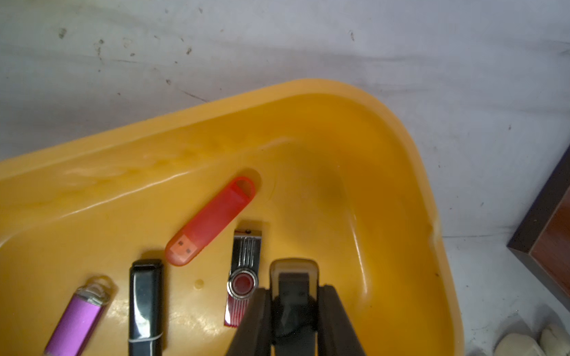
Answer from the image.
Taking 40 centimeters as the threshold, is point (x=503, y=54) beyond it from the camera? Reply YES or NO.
NO
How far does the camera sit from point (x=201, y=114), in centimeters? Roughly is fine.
Approx. 8 centimeters
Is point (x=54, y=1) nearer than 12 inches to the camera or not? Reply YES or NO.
YES
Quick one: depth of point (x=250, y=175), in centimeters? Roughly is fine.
Approx. 15 centimeters
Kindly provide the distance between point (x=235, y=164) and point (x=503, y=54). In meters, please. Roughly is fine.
Approx. 0.23 meters
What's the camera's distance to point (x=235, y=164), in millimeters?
Approx. 146 millimeters
